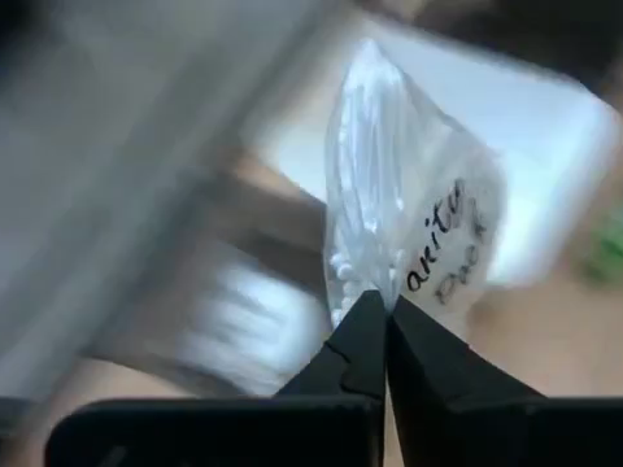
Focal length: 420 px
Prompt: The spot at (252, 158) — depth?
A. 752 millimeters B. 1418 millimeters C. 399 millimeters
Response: C

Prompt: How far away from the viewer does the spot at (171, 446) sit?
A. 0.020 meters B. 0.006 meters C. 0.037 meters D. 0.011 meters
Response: C

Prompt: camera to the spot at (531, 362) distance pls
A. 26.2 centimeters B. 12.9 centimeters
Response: A

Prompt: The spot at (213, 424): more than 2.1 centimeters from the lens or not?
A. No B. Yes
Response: B

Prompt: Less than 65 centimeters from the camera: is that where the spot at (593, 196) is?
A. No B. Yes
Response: B

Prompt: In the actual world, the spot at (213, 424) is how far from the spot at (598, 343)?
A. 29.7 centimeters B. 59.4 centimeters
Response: A

